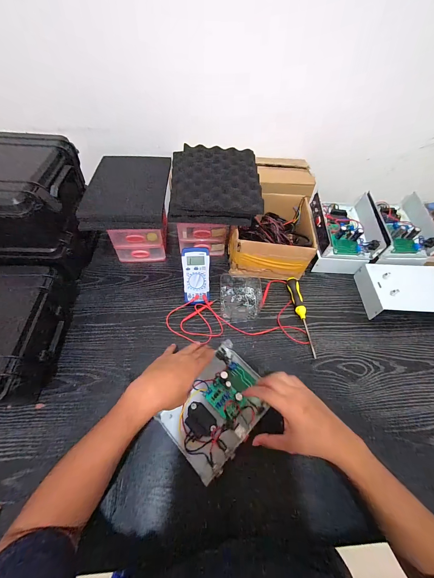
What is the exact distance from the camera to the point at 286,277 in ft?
2.086

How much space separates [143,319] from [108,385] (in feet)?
0.529

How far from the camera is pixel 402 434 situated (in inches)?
18.73

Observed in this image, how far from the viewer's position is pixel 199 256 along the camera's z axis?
57.0cm

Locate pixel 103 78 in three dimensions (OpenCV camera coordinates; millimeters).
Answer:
(-585, -1082, 1200)

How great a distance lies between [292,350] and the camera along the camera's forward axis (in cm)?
54.7

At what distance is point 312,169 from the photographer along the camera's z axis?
3.640ft

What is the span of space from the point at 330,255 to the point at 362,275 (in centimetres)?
10.9

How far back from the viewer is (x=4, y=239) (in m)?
0.610

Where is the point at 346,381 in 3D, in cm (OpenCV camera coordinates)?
(28.6, 20.5, 51.8)

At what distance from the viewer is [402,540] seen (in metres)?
0.300

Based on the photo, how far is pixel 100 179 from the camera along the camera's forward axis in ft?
1.953

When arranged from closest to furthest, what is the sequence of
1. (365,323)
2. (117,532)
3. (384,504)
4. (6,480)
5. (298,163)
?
(384,504) → (117,532) → (6,480) → (365,323) → (298,163)

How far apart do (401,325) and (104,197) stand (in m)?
0.841

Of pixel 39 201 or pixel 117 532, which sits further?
pixel 39 201

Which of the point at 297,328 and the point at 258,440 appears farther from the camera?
the point at 297,328

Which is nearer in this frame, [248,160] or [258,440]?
[258,440]

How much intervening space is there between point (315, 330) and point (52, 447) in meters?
0.601

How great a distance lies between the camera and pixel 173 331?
0.559m

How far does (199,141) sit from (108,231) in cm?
103.2

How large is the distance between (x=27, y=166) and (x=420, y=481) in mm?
1156

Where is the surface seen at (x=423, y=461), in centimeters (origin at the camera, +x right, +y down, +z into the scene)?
(40.1, 33.3, 45.2)

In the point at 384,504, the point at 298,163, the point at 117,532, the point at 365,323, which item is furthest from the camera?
the point at 298,163
